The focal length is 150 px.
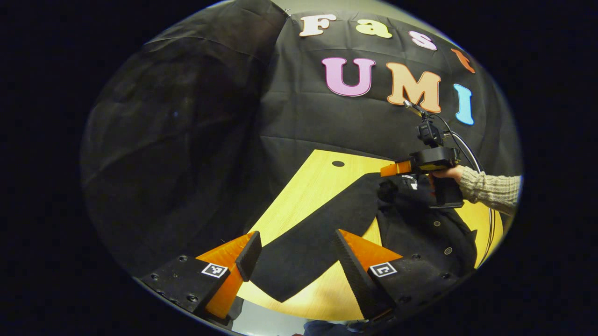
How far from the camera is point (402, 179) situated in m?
0.447

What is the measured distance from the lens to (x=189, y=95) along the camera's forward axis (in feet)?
1.029

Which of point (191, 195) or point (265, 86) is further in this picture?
point (265, 86)

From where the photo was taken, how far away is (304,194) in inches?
16.03

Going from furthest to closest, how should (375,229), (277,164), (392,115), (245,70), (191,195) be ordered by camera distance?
1. (277,164)
2. (392,115)
3. (245,70)
4. (191,195)
5. (375,229)

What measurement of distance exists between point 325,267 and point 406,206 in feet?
0.912

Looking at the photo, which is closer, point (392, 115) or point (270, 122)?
point (392, 115)

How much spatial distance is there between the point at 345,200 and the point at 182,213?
1.775 ft

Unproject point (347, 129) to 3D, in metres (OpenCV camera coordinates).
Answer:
(0.266, -0.251, 0.747)

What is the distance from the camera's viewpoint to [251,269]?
9.0 centimetres

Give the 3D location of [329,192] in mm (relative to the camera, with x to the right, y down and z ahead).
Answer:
(88, 76, 412)

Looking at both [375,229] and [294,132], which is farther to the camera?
[294,132]

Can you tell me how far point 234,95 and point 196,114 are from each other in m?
0.223

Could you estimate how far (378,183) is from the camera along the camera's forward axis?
43.3cm

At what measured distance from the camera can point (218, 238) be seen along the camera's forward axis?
1.771ft

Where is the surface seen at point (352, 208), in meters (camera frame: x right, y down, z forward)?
(0.133, 0.111, 0.343)

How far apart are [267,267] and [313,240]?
0.362ft

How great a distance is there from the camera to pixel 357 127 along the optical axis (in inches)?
28.47

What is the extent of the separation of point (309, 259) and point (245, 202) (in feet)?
2.177

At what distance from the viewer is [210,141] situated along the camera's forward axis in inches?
18.87

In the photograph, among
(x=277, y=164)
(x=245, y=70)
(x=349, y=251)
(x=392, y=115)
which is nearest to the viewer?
(x=349, y=251)

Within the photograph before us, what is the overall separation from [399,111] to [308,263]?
2.714 ft

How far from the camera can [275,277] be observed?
184mm
